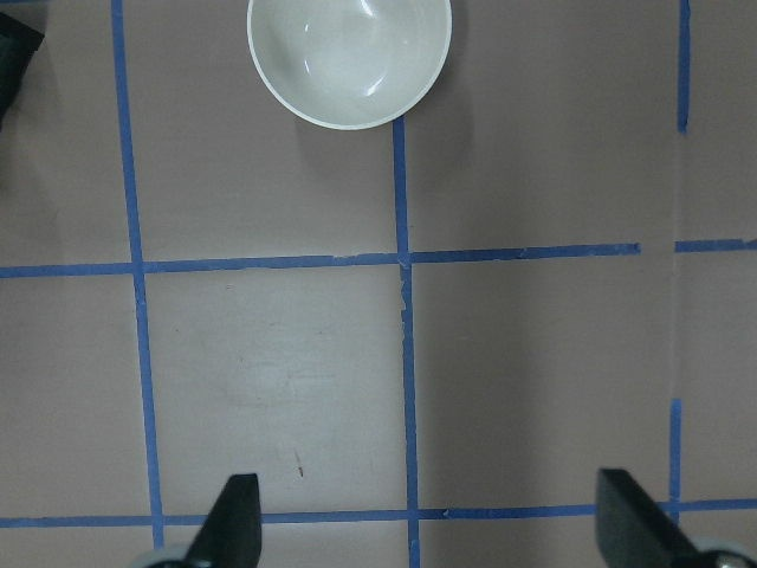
The move that takes the tool tip to the bowl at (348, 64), in its own frame, is 4 cm to the left, 21 cm up and 33 cm forward.
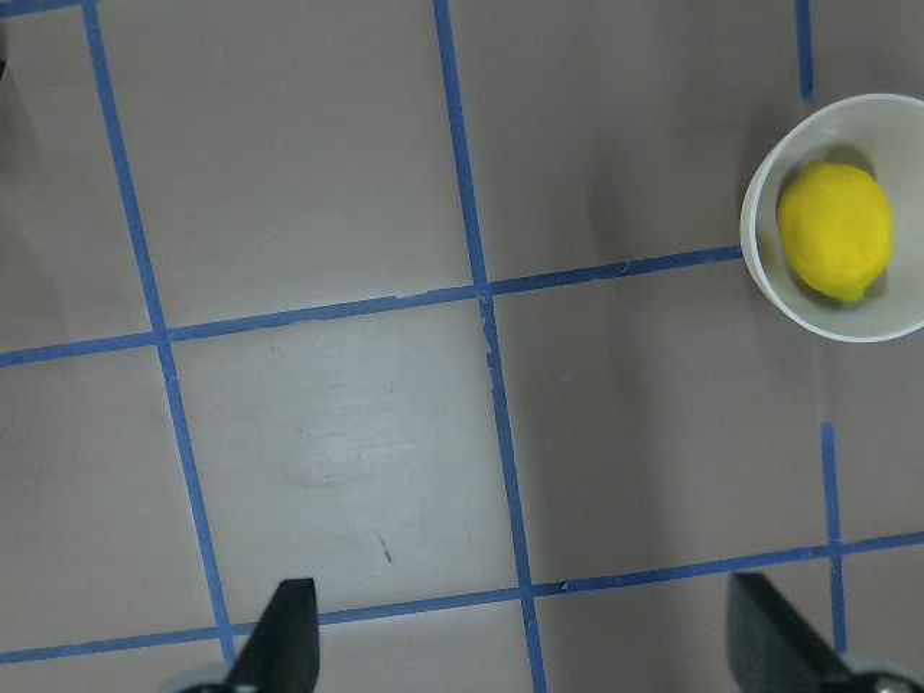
The move that takes the tool tip to the bowl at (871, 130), in its own frame, is 25 cm to the right, 17 cm up and 30 cm forward.
